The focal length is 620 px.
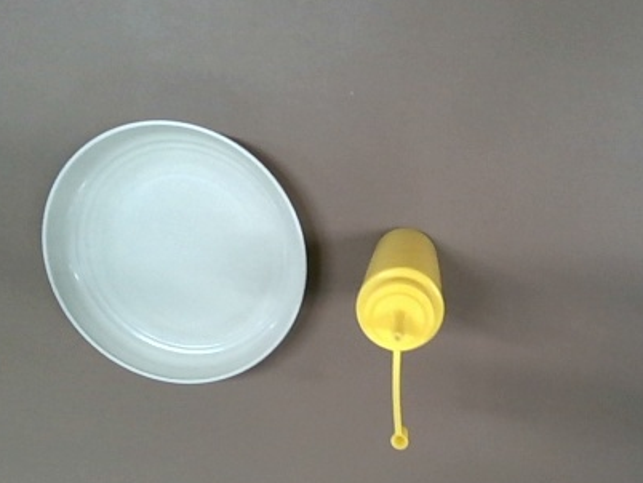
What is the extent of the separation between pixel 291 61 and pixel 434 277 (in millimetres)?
193

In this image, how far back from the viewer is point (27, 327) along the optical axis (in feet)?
1.75

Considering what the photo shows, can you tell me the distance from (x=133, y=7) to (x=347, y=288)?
249 millimetres

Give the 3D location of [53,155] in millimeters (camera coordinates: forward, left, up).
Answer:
(498, 199, 63)

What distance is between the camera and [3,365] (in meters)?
0.54

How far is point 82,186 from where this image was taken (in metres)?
0.48

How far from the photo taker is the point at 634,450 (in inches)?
18.07

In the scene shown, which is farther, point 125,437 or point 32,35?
point 125,437

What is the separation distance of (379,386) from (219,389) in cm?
13.2

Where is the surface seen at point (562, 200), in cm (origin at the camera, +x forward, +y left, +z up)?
(43.3, -17.4, 3.0)

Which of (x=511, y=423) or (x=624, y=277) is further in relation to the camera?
(x=511, y=423)

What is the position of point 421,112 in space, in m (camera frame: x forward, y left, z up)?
(0.441, -0.071, 0.090)

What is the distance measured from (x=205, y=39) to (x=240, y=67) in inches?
1.21

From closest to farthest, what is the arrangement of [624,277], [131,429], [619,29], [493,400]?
1. [619,29]
2. [624,277]
3. [493,400]
4. [131,429]

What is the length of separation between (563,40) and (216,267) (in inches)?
11.72

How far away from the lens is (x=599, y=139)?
42.1 cm

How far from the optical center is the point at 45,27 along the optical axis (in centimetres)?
48.0

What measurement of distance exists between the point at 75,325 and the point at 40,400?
3.93 inches

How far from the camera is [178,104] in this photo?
0.47 meters

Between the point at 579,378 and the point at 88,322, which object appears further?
the point at 88,322

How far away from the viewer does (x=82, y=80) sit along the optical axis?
1.583 feet

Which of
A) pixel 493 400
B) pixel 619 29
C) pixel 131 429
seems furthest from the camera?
pixel 131 429

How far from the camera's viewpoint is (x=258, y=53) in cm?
45.5
